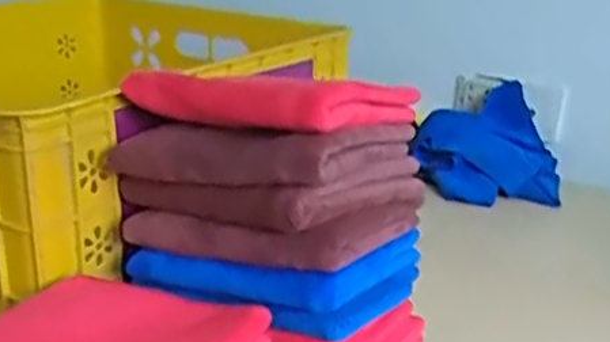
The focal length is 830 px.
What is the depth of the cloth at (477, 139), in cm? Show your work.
Edges: (410, 152), (551, 152)
Physical size ≈ 21.9 cm
Apparent size = 551 − 410 = 141 px
Depth = focal length × physical size ÷ apparent size = 830 × 21.9 ÷ 141 = 128.9 cm
